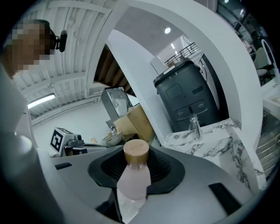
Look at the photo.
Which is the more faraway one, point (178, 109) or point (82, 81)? point (82, 81)
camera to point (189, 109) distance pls about 0.600 meters
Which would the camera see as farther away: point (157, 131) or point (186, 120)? point (157, 131)
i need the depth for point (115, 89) about 1.662 meters
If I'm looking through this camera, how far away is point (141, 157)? about 0.078 meters
